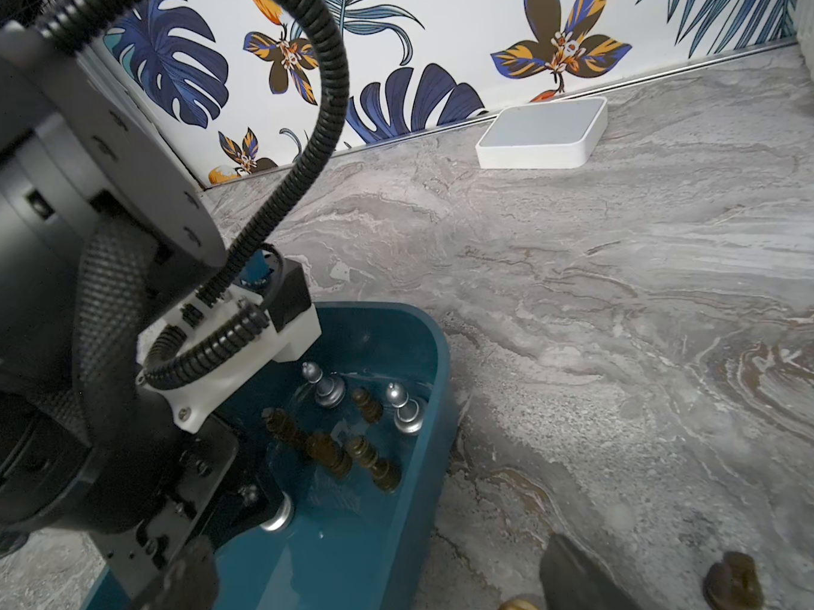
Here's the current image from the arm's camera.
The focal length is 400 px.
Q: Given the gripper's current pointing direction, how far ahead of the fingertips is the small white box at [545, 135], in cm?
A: 34.7
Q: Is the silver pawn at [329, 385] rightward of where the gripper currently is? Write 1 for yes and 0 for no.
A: 0
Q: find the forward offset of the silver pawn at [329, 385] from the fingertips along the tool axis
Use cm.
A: 19.5
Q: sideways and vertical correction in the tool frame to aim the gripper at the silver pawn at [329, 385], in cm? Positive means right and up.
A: -4.2, -8.4
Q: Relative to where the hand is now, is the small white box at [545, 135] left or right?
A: right
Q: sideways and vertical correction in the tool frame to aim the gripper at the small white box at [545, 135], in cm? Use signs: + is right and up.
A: 14.8, 7.3
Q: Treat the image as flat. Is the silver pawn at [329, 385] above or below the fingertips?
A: above
